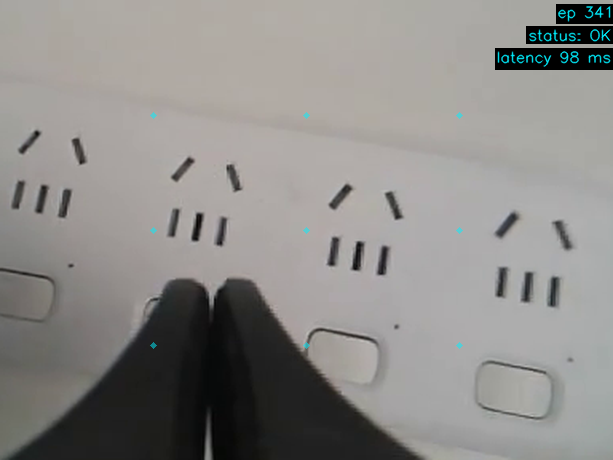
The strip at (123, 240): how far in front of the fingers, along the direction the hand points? about 8.9 centimeters
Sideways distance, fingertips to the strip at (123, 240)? 2.1 centimeters to the left
